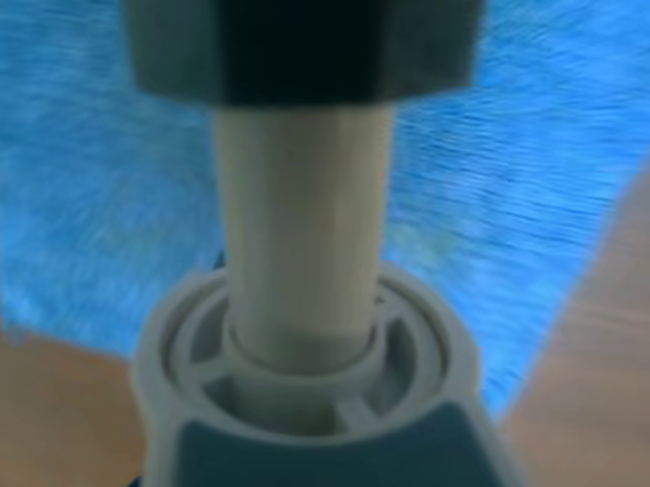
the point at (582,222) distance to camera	21 centimeters
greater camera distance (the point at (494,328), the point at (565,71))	the point at (494,328)
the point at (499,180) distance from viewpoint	20 centimeters
